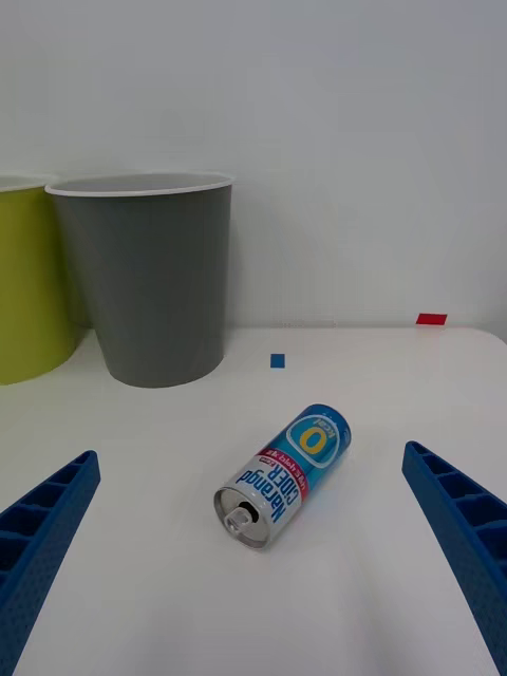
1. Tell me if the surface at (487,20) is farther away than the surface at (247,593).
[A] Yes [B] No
[A]
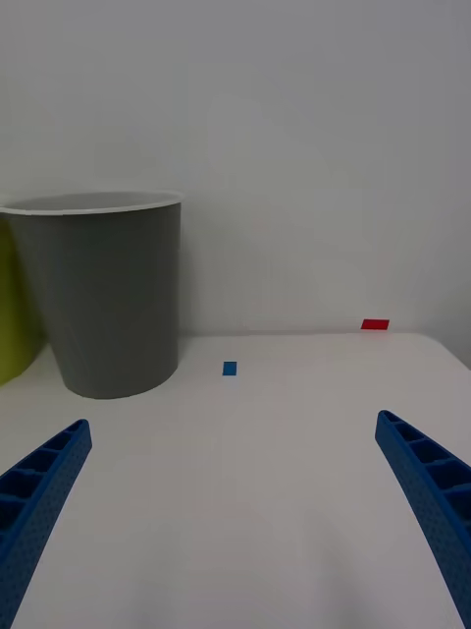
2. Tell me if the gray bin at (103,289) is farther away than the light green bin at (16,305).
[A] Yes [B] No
[B]
